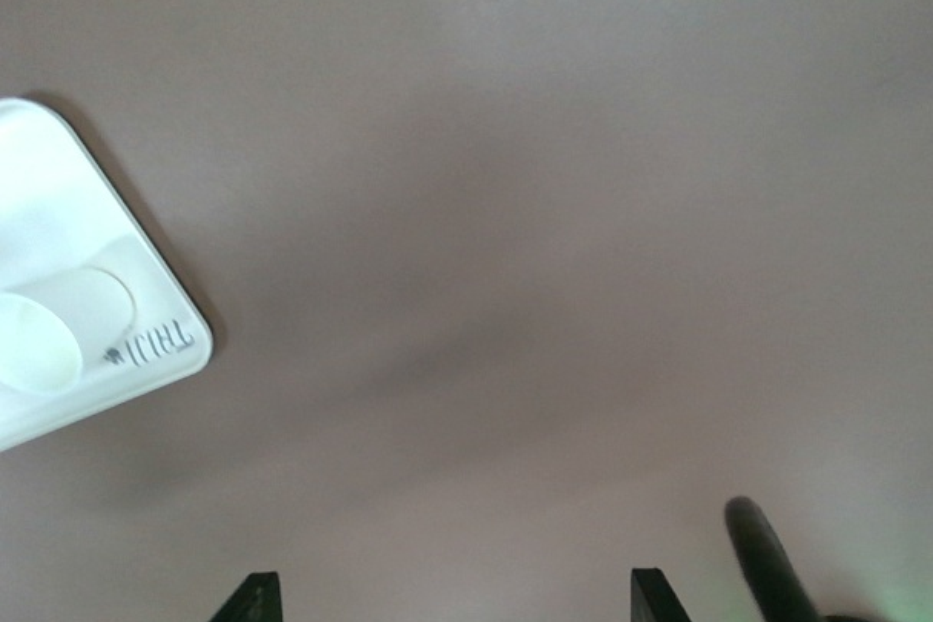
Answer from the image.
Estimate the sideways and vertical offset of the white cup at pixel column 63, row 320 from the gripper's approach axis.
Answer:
0.272 m left; 0.061 m up
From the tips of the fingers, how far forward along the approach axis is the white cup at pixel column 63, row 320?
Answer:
0.237 m
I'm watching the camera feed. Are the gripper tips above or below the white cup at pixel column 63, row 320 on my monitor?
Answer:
below
